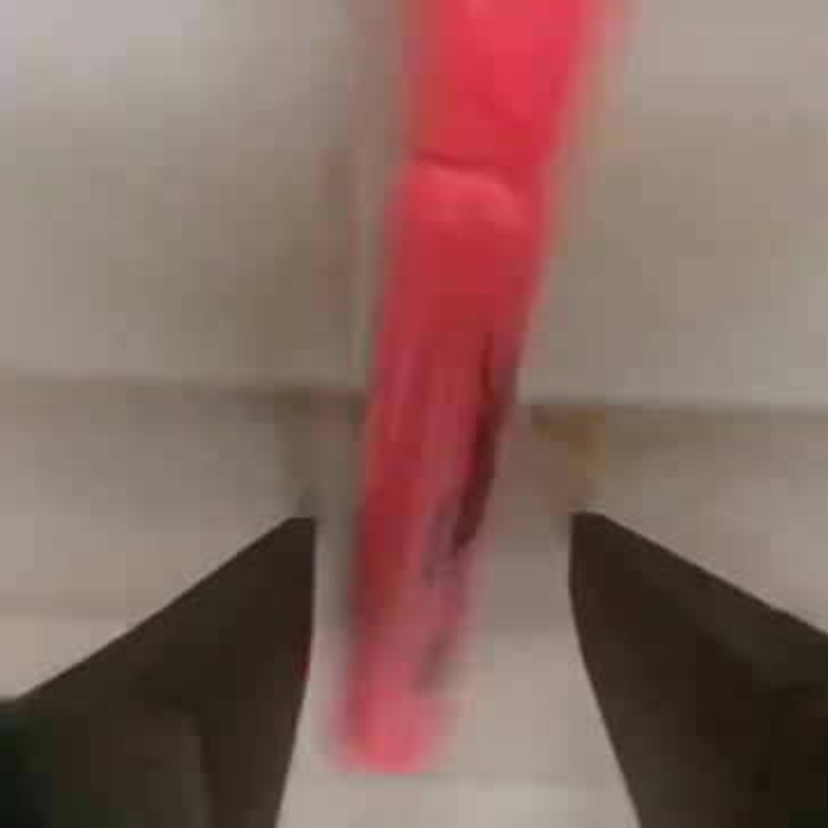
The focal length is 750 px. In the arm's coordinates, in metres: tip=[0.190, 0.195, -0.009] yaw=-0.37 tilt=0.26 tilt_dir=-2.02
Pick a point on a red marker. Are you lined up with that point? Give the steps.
Red marker: at (442, 415)
Where the gripper would land: (449, 544)
Gap right in the picture ≈ -0.003 m
Gap up in the picture ≈ 0.024 m
Picture right, in the arm's axes = (cos(yaw), sin(yaw)) = (cos(-0.37), sin(-0.37)) = (0.932, -0.362)
Picture up, in the arm's axes = (-sin(yaw), cos(yaw)) = (0.362, 0.932)
Move = gap right × picture right + gap up × picture up = -0.003 × (0.932, -0.362) + 0.024 × (0.362, 0.932) = (0.006, 0.023) m
Target = tip + move = (0.190, 0.195) + (0.006, 0.023) = (0.196, 0.218) m
Distance to move = √(0.006² + 0.023²) = 0.024 m
Lined up (within 0.02 m)? 0.024 ≥ 0.02, so no
